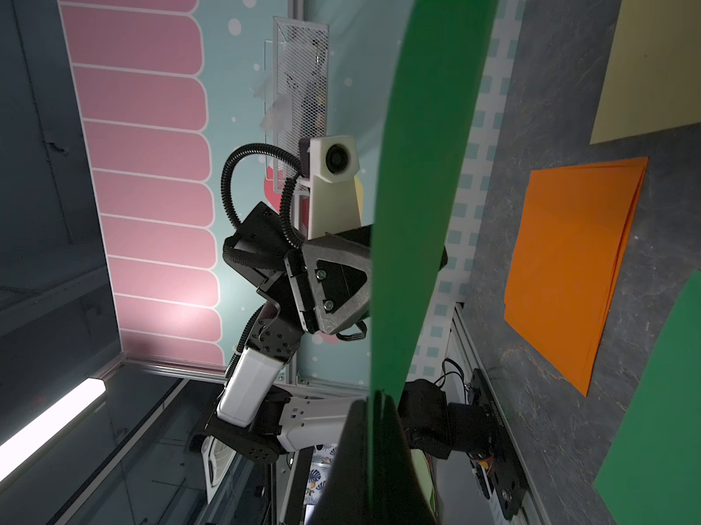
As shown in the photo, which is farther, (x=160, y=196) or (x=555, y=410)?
(x=160, y=196)

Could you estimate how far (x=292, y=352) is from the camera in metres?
0.37

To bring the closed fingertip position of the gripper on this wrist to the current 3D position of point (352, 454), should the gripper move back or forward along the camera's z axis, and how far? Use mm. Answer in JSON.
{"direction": "back", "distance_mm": 22}

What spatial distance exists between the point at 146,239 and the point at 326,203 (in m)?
0.74

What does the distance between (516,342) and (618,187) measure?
231mm

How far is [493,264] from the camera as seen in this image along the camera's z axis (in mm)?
514

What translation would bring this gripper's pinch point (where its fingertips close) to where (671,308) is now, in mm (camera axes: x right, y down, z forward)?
(218, -18, 96)

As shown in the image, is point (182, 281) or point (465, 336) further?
point (182, 281)

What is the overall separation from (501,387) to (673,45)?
405 millimetres

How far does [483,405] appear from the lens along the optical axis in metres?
0.47

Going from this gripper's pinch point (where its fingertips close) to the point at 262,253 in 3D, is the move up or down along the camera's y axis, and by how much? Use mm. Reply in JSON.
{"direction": "up", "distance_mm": 57}

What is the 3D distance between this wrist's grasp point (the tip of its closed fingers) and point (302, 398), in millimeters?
467

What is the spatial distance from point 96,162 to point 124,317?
1.303 ft

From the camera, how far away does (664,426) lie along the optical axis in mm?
191

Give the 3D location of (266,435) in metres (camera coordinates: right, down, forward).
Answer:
(-0.131, 0.255, 0.482)

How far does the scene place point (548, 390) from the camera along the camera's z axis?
1.061 feet

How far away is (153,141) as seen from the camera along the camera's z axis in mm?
703

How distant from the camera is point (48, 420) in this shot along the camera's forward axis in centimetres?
68.8

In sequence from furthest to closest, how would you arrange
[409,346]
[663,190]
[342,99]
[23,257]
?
[23,257] → [342,99] → [663,190] → [409,346]

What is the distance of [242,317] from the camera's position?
0.83m

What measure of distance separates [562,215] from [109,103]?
91.3 centimetres

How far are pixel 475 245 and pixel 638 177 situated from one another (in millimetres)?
456

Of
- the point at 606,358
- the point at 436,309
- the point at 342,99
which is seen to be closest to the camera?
the point at 606,358

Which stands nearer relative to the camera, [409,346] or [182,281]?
[409,346]

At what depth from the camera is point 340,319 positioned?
21.7 centimetres

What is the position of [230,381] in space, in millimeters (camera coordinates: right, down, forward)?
(-161, 151, 415)

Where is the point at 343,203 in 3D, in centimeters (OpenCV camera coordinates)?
(-0.5, -4.8, 25.1)
